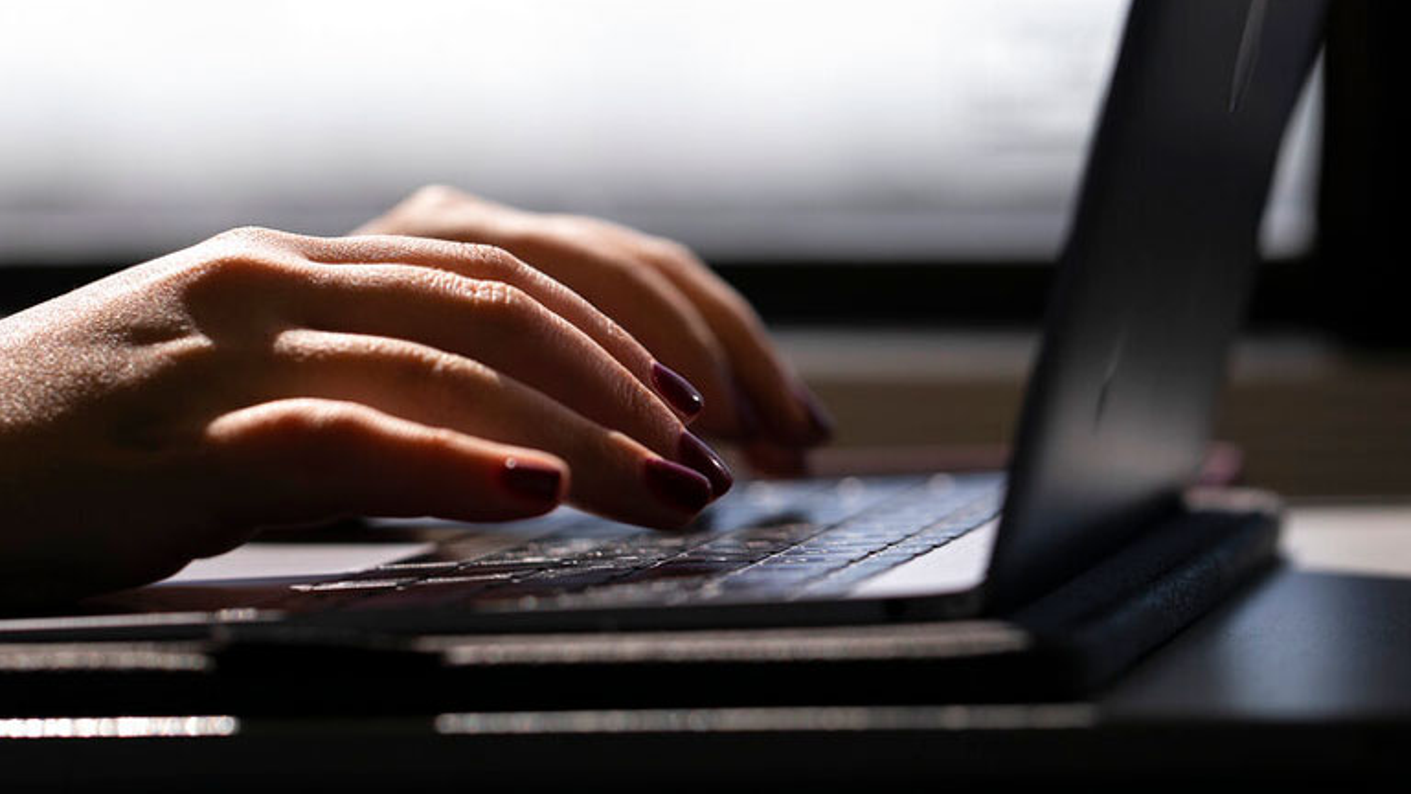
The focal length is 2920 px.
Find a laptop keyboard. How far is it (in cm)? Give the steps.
Location: (695, 557)
Edge pixels: (287, 607), (998, 508)
Size in pixels = sqrt((998 - 287)^2 + (607 - 508)^2) = 718 px
Real size: about 13.0 cm
Depth = focal length * real size / size in pixels = 2920 * 13.0 / 718 = 52.9 cm
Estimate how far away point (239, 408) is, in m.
0.495
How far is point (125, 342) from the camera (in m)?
0.496
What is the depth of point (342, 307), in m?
0.508
